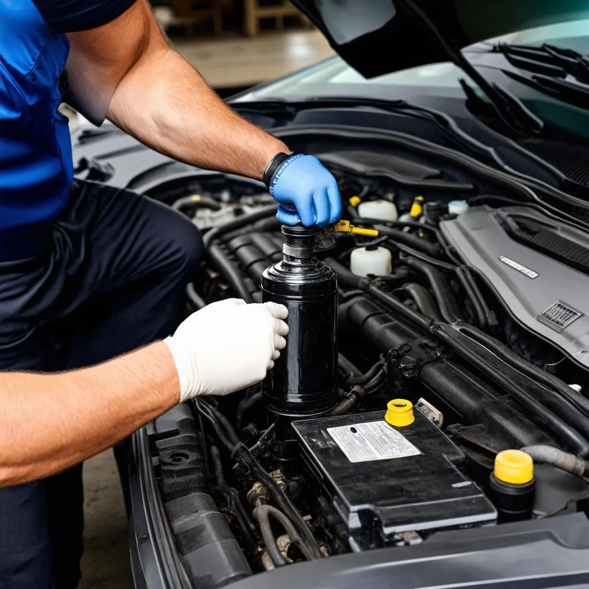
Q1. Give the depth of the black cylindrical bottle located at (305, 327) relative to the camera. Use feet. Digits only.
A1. 4.4

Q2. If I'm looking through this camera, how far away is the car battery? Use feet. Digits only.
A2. 3.8

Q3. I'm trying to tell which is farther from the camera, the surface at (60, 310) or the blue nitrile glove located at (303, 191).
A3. surface at (60, 310)

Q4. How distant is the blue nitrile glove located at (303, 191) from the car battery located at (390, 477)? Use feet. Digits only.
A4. 1.3

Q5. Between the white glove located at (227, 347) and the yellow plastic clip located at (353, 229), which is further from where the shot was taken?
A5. yellow plastic clip

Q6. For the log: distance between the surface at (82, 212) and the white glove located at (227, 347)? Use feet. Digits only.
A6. 1.7

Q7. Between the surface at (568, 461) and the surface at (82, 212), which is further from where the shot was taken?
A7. surface at (82, 212)

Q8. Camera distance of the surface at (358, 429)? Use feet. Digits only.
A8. 4.1

